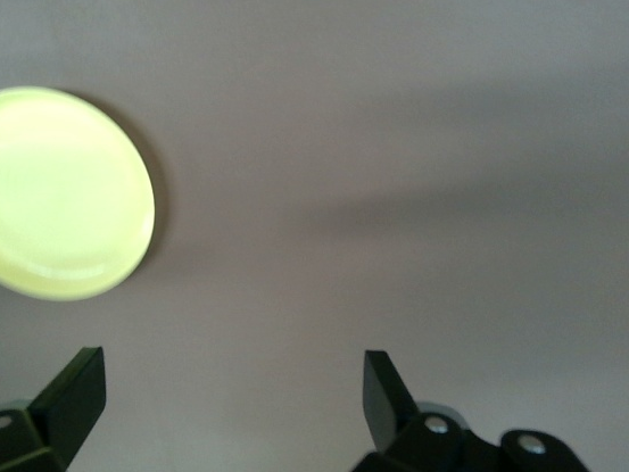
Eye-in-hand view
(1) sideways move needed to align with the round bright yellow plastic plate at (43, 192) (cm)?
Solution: For the round bright yellow plastic plate at (43, 192): 18.1 centimeters to the left.
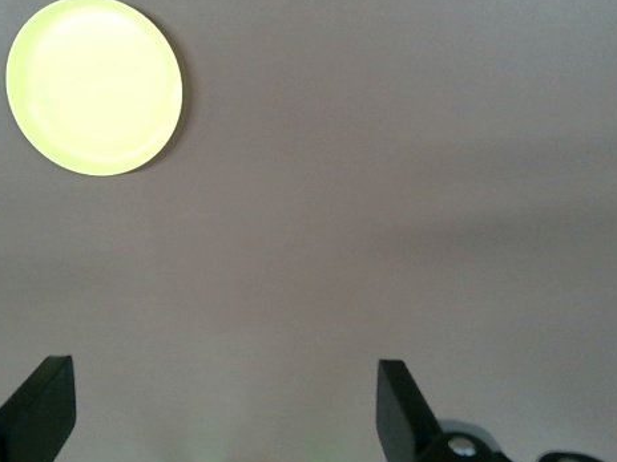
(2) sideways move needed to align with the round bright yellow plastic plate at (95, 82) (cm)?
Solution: For the round bright yellow plastic plate at (95, 82): 16.5 centimeters to the left.
